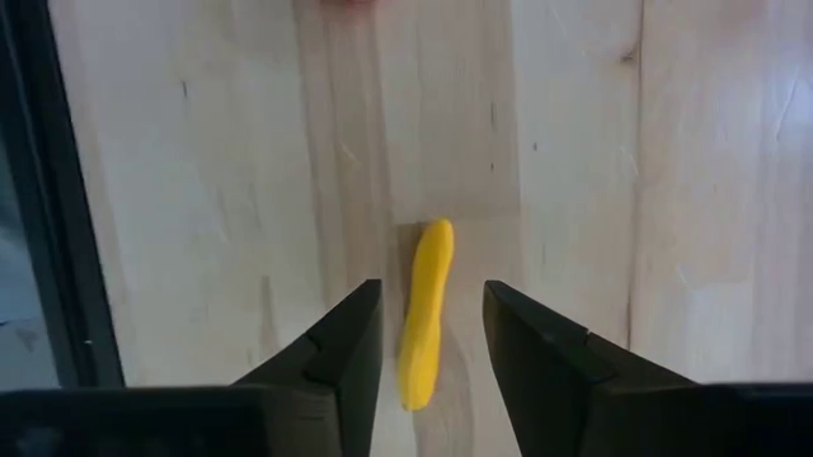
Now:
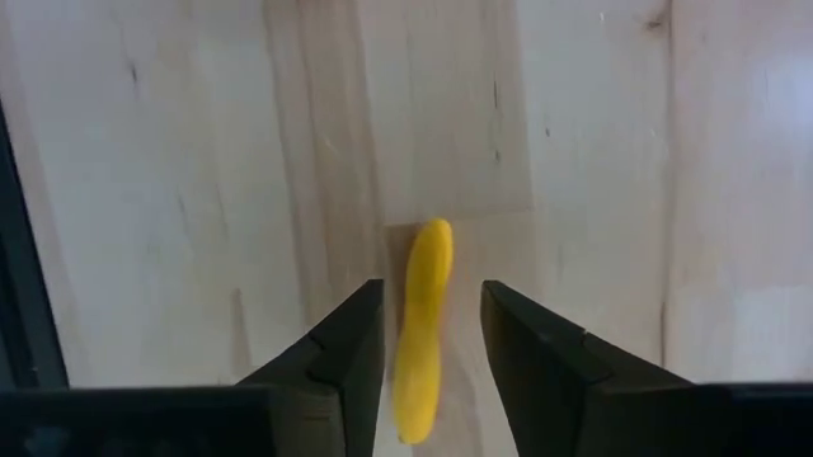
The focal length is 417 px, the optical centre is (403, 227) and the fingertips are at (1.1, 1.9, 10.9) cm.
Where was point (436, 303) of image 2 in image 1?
[437, 291]
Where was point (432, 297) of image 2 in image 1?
[434, 286]
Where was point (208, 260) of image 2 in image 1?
[242, 251]
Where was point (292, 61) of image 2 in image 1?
[320, 82]
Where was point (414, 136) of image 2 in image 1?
[422, 147]
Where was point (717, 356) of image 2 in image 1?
[675, 343]
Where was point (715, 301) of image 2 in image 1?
[674, 295]
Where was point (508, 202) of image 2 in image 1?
[500, 204]
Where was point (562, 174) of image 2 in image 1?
[546, 183]
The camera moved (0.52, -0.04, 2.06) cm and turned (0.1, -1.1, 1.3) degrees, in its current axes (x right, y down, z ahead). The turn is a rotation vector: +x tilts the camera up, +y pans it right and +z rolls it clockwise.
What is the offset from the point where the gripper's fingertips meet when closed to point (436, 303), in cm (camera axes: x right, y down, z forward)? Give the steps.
In image 1: (437, 291)
Lens distortion: small
With the camera's turn undone = (437, 291) rotated by (-0.1, 1.1, -1.3) degrees = (447, 291)
Shift in y = 291 − 303 = -12 px
Pixels from centre = 291 − 227 = 64 px
Depth = (focal length × move down − pixels from centre × move ahead) / shift = (417 × (-0.04) − 64 × 2.06) / (-12) = (-16.68 − 131.84) / (-12) = -148.52 / (-12) = 12.4 cm
Right of the camera = (x − centre x) × depth / focal length = (436 − 403) × 12.4 / 417 = 1.0 cm
Down from the camera = (y − centre y) × depth / focal length = (303 − 227) × 12.4 / 417 = 2.3 cm
From the fingertips = (right, down, depth) − fingertips = (1.0, 2.3, 12.4) − (1.1, 1.9, 10.9) = (-0.1, 0.4, 1.5) cm
Between the fingers? maybe
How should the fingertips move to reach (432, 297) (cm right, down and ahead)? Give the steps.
In image 1: (434, 286)
Lens distortion: small
With the camera's turn undone = (434, 286) rotated by (-0.1, 1.1, -1.3) degrees = (443, 286)
Shift in x = 443 − 432 = 11 px
Pixels from centre = 443 − 403 = 40 px
Depth = (focal length × move right − pixels from centre × move ahead) / shift = (417 × 0.52 − 40 × 2.06) / 11 = (216.84 − 82.4) / 11 = 134.44 / 11 = 12.2 cm
Right of the camera = (x − centre x) × depth / focal length = (432 − 403) × 12.2 / 417 = 0.8 cm
Down from the camera = (y − centre y) × depth / focal length = (297 − 227) × 12.2 / 417 = 2.0 cm
From the fingertips = (right, down, depth) − fingertips = (0.8, 2.0, 12.2) − (1.1, 1.9, 10.9) = (-0.3, 0.1, 1.3) cm
Between the fingers? maybe
